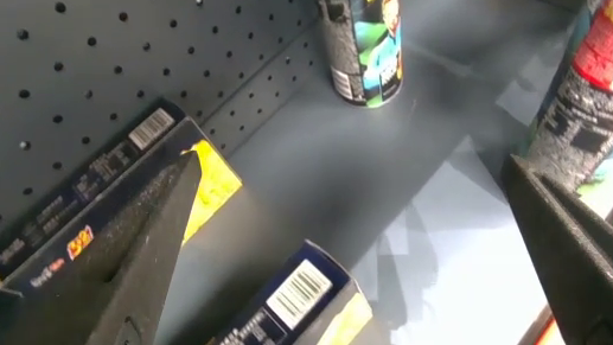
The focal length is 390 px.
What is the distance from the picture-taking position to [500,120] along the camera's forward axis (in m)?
0.353

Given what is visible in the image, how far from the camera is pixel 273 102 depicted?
40.6cm

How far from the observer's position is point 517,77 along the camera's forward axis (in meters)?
0.372

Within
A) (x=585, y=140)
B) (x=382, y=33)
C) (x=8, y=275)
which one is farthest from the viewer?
(x=382, y=33)

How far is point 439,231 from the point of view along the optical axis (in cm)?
31.3

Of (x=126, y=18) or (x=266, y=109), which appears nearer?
(x=126, y=18)

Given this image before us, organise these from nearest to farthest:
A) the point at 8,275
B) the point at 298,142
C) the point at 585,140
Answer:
1. the point at 585,140
2. the point at 8,275
3. the point at 298,142

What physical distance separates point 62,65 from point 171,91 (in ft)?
0.259

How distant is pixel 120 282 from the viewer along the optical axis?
3.16 inches

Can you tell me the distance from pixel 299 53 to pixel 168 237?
0.323m

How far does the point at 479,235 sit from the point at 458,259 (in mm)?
27

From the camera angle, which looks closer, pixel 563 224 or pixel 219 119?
pixel 563 224

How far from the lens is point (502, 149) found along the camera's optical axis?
1.109 feet

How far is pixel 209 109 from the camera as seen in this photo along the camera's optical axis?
1.169 ft

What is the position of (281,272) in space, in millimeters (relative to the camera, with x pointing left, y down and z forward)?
(14, 56, 216)

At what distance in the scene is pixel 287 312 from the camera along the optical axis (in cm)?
20.4

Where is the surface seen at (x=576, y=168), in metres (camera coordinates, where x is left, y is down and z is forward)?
(-0.170, -0.002, 0.238)

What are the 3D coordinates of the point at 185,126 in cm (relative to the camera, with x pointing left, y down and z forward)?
(9.1, -3.5, 29.8)

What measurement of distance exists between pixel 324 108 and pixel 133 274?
332 millimetres

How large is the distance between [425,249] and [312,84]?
21.1cm

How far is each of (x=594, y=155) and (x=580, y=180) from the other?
2.6 centimetres

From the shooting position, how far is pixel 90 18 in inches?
9.98

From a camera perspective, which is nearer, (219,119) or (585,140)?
(585,140)
